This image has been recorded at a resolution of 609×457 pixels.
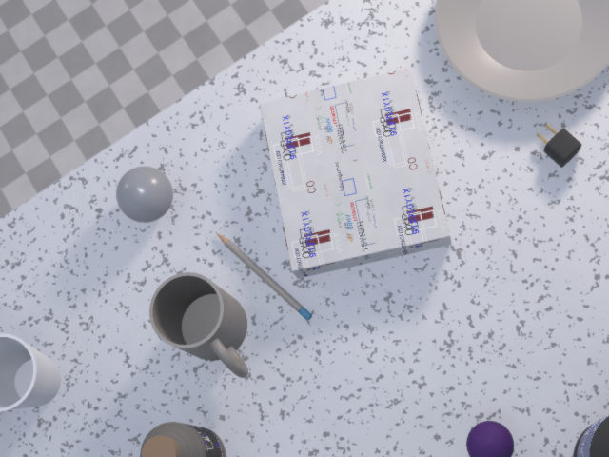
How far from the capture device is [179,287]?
99.5cm

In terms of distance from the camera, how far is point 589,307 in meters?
1.001

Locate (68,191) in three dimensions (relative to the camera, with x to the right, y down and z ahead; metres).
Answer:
(-0.247, -0.038, 1.112)

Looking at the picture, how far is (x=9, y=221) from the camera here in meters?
1.115

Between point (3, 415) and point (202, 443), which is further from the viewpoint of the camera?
point (3, 415)

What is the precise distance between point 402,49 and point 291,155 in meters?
0.166

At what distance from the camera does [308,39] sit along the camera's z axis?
1108 millimetres

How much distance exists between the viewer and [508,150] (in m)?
1.048

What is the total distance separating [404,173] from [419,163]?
1.7 cm

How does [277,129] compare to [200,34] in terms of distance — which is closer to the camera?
[277,129]

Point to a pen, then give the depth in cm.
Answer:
[265,278], 104.9 cm

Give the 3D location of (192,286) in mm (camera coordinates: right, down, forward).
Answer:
(-106, 55, 1009)

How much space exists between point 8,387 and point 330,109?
0.421 m

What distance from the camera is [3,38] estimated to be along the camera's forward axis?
79.09 inches

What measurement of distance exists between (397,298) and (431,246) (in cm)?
6.1

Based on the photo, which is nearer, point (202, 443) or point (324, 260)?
point (202, 443)

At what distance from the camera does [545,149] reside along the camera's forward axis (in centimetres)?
102.4

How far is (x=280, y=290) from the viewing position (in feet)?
3.424
